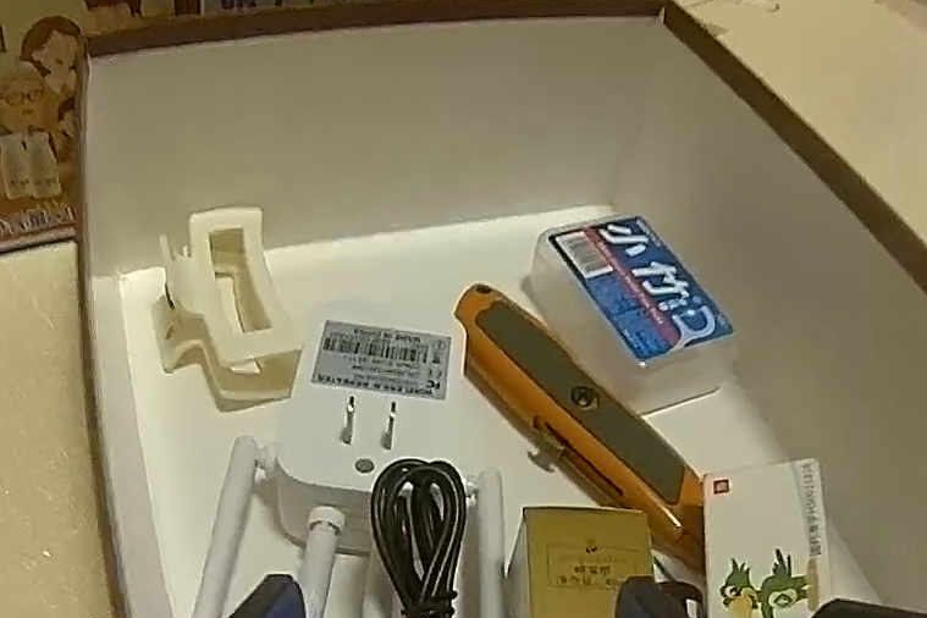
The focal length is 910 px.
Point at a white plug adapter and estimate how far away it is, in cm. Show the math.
Pixel: (376, 387)
Edge pixels: (280, 411), (456, 442)
Size in pixels = sqrt((456 - 280)**2 + (442 - 411)**2) = 179 px
Physical size ~ 5.8 cm
Depth = focal length * physical size / size in pixels = 910 * 5.8 / 179 = 29.5 cm
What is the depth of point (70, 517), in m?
0.295
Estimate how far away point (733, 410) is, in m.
0.364
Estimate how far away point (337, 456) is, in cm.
28.2
